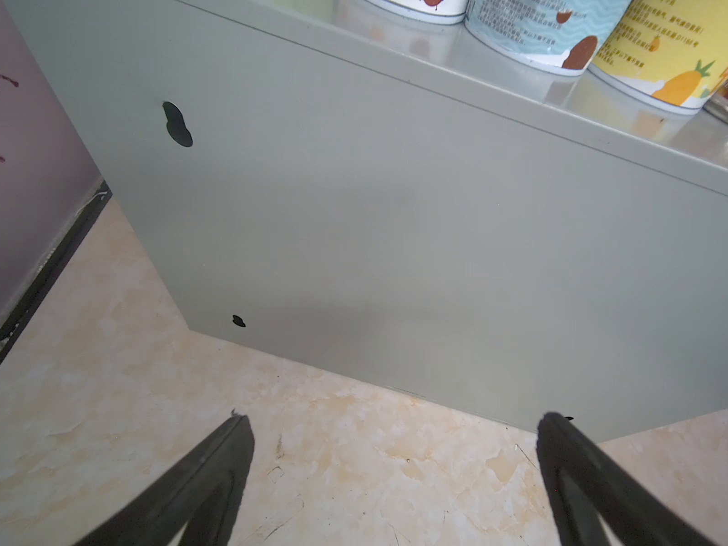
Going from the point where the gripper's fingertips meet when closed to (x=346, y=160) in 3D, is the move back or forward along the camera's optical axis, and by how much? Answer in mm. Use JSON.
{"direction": "forward", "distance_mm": 66}

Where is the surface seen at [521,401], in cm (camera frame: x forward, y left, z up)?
(32.9, -17.5, -13.3)

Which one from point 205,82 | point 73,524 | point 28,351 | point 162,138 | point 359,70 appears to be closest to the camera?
point 359,70

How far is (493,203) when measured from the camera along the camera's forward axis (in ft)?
0.52

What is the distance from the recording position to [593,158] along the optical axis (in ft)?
0.42

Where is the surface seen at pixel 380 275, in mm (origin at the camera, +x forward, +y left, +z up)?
(226, -14, -1)

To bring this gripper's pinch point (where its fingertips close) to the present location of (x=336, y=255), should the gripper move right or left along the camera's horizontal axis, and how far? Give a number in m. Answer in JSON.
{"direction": "left", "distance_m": 0.026}

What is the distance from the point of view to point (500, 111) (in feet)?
0.41

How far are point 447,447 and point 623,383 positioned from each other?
20.1 centimetres

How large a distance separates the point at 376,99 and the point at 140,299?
41.5cm

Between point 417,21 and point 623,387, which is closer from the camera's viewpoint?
point 417,21

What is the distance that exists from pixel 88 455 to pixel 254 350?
0.16 m

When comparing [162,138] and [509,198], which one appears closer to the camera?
[509,198]

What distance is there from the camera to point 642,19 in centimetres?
13.3

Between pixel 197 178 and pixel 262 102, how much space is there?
7.8 centimetres

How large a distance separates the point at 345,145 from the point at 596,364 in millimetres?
258

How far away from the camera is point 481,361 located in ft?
0.93

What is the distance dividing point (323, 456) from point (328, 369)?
0.285ft

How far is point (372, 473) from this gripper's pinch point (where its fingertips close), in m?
0.29

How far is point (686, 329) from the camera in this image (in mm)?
188

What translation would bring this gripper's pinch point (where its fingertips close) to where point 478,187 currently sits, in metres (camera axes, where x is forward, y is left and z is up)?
(0.057, -0.052, 0.089)

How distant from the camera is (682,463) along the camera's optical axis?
0.39 metres

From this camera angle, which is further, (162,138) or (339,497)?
(339,497)

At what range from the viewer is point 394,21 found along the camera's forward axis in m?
0.14

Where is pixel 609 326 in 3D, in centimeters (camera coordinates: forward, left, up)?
(20.5, -17.6, -3.6)

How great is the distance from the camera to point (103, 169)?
21.9 cm

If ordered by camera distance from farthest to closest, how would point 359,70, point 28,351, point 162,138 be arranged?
point 28,351 > point 162,138 > point 359,70
